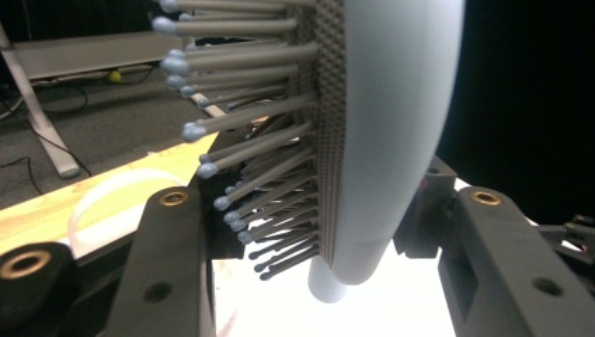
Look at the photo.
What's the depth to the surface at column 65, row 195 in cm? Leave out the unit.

38.7

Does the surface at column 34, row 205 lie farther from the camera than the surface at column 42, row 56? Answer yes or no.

no

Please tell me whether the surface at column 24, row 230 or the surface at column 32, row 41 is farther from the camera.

surface at column 32, row 41

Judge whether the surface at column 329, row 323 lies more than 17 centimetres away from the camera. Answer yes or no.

yes

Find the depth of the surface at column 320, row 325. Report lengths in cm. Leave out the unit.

30.7

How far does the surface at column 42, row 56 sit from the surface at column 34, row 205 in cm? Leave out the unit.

125.1

